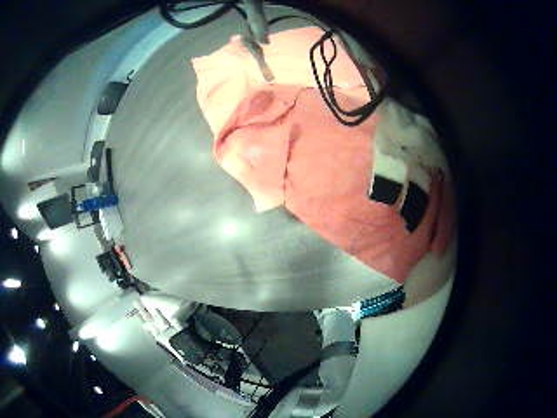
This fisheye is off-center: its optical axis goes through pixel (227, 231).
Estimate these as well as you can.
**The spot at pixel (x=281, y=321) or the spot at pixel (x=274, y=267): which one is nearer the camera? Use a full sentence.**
From the camera's viewpoint, the closer of the spot at pixel (x=281, y=321) and the spot at pixel (x=274, y=267) is the spot at pixel (x=274, y=267).

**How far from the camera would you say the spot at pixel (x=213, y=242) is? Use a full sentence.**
The range from the camera to the spot at pixel (x=213, y=242) is 31.9 centimetres.

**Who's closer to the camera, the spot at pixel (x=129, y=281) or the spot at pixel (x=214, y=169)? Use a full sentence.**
In this photo, of the spot at pixel (x=129, y=281) and the spot at pixel (x=214, y=169), the one closer to the camera is the spot at pixel (x=214, y=169).

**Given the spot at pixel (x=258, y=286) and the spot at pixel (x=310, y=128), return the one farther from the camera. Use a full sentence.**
Of the spot at pixel (x=258, y=286) and the spot at pixel (x=310, y=128), the more remote from the camera is the spot at pixel (x=258, y=286).

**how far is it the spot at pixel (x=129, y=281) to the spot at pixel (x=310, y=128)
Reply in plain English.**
Straight-line distance, the spot at pixel (x=129, y=281) to the spot at pixel (x=310, y=128): 494.7 centimetres.

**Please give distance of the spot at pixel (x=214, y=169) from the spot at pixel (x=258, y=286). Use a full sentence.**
The spot at pixel (x=214, y=169) and the spot at pixel (x=258, y=286) sit about 27.9 centimetres from each other.

